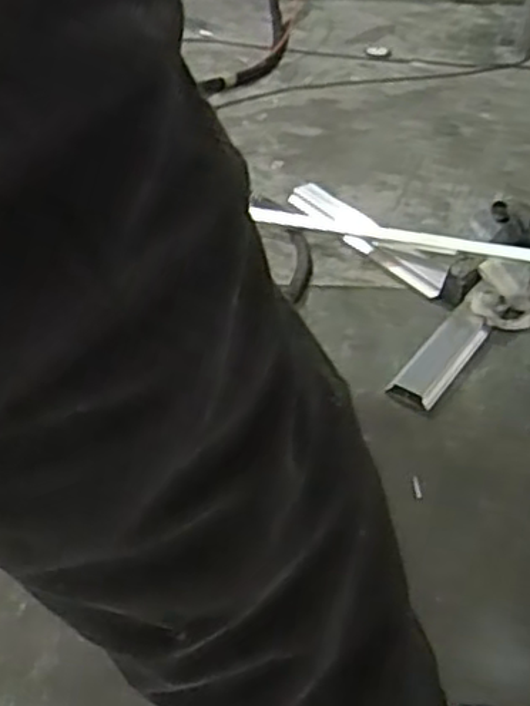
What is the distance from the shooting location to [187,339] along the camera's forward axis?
159 mm

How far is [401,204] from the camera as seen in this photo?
204.2cm

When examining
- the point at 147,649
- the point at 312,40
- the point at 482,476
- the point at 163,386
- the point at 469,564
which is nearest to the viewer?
the point at 163,386

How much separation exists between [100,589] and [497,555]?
1161mm

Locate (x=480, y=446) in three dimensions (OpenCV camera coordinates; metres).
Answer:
(0.375, 0.163, 1.423)

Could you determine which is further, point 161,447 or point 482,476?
point 482,476

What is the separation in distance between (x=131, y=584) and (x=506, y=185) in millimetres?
2125

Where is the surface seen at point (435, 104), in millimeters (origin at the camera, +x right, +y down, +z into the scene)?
(492, -714, 2453)

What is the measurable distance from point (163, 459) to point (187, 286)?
0.034 meters

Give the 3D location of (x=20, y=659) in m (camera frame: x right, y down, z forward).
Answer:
(-0.335, 0.421, 1.102)

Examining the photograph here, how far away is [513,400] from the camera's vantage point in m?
1.526

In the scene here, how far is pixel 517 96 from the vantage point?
98.40 inches

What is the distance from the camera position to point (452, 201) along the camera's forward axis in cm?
206.7

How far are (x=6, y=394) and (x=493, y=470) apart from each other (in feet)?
4.333

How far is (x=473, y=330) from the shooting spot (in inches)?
64.65

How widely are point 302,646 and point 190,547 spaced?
5.6 cm

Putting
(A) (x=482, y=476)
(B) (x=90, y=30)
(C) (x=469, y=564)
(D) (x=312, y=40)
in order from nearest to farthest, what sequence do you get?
(B) (x=90, y=30) < (C) (x=469, y=564) < (A) (x=482, y=476) < (D) (x=312, y=40)

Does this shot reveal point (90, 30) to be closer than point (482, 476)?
Yes

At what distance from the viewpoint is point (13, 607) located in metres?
1.157

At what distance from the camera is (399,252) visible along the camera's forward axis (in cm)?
179.3

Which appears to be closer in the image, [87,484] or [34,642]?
[87,484]

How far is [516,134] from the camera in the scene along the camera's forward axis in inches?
91.08

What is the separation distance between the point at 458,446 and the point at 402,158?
106.6cm
